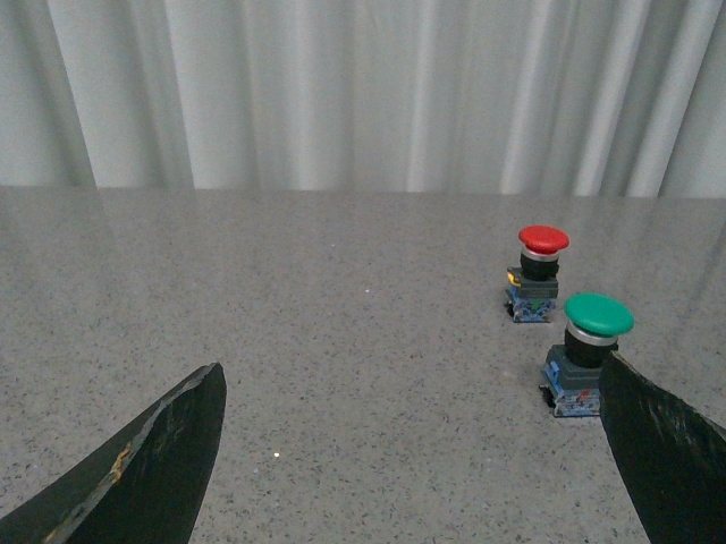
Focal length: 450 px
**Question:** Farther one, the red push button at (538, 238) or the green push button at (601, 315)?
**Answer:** The red push button

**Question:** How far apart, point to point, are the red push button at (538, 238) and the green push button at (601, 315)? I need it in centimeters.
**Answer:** 10.5 centimeters

